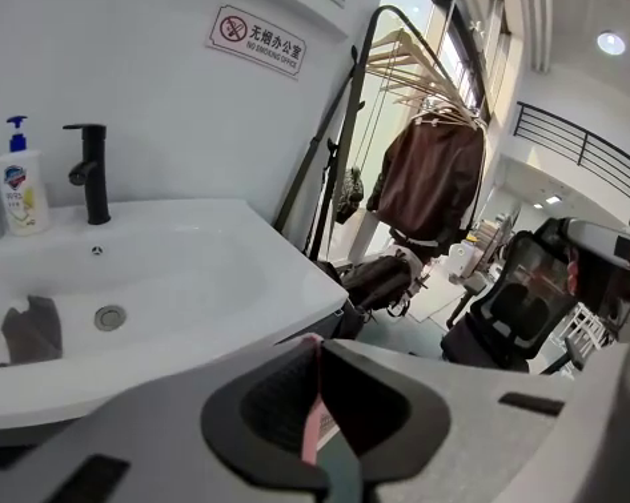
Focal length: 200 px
3D dist the spot at [140, 214] to the spot at [283, 192] - 0.408m
d(the spot at [422, 173], the spot at [151, 112]) - 1.169m
the spot at [140, 214] depth estimate - 0.334m
distance the spot at [414, 174] to the spot at [260, 144] - 0.899m
the spot at [437, 209] observed depth - 0.905m
the spot at [283, 192] z-depth - 0.629m
camera range to the spot at [151, 112] - 0.299m
depth diff the spot at [414, 174] - the spot at [260, 144] - 0.521m
